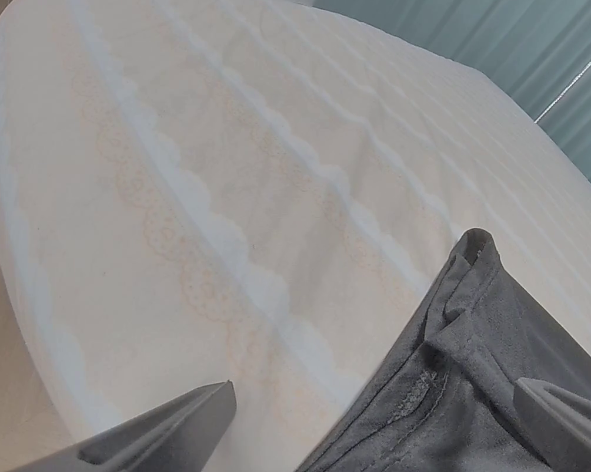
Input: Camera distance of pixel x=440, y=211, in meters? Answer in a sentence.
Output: Pixel x=440, y=211 sits 0.209 m from the camera.
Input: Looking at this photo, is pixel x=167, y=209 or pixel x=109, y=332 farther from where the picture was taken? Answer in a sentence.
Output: Between pixel x=167, y=209 and pixel x=109, y=332, the one lying at greater depth is pixel x=167, y=209.
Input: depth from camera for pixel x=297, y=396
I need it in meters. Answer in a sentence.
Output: The range from the camera to pixel x=297, y=396 is 0.104 m.
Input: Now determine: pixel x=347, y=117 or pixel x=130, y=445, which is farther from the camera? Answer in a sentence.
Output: Between pixel x=347, y=117 and pixel x=130, y=445, the object deeper in the scene is pixel x=347, y=117.
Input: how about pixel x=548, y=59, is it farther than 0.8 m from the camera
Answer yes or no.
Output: Yes.
